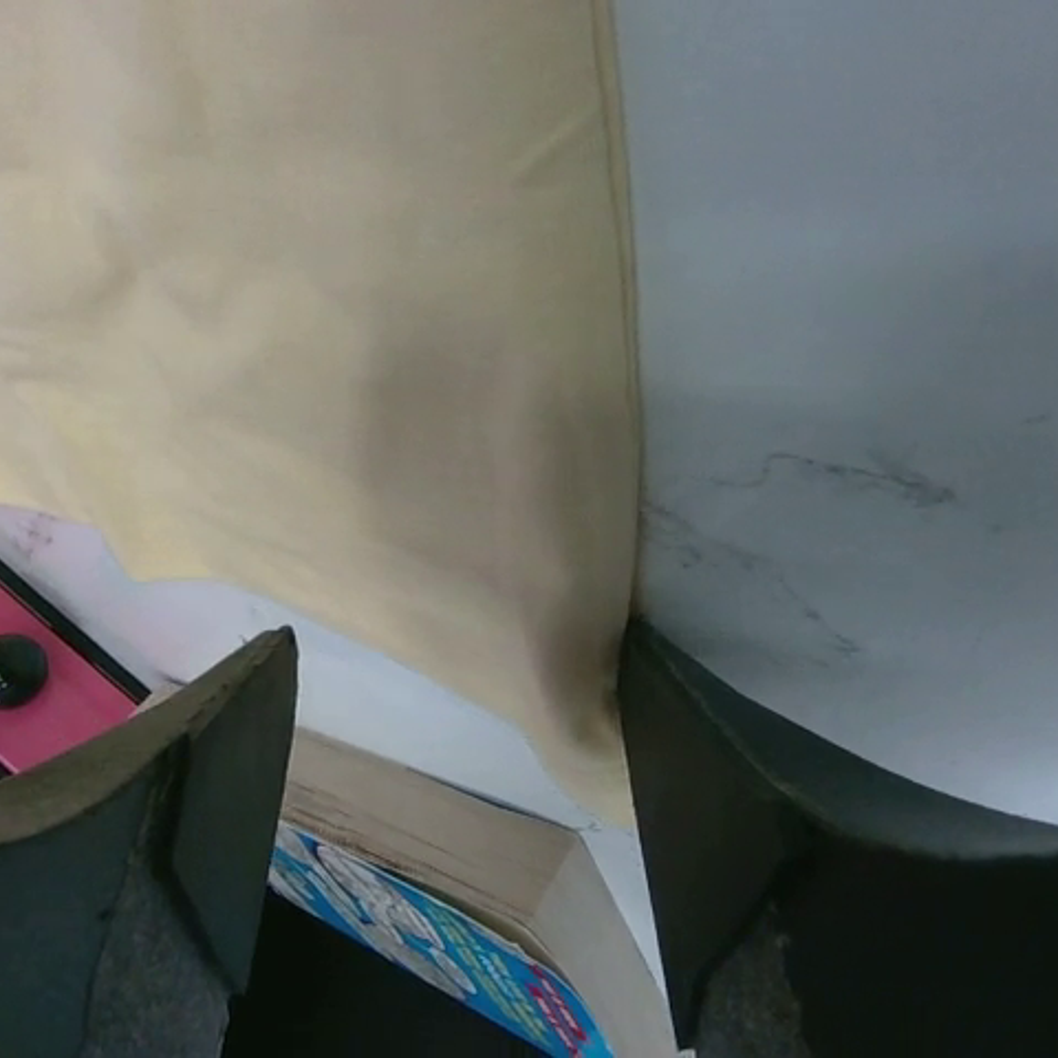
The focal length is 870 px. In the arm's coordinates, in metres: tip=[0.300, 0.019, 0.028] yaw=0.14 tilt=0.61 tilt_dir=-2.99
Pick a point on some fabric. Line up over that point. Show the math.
Fabric: at (241, 285)
Going straight down, the gripper lands at: (495, 593)
Gap right in the picture ≈ -0.055 m
Gap up in the picture ≈ 0.042 m
Picture right, in the arm's axes = (cos(yaw), sin(yaw)) = (cos(0.14), sin(0.14)) = (0.990, 0.140)
Picture up, in the arm's axes = (-sin(yaw), cos(yaw)) = (-0.140, 0.990)
Move = gap right × picture right + gap up × picture up = -0.055 × (0.990, 0.140) + 0.042 × (-0.140, 0.990) = (-0.060, 0.034) m
Goal = tip + move = (0.300, 0.019) + (-0.060, 0.034) = (0.240, 0.053) m
Distance to move = √((-0.060)² + 0.034²) = 0.069 m
Lined up already (within 0.02 m)? 0.069 ≥ 0.02, so no
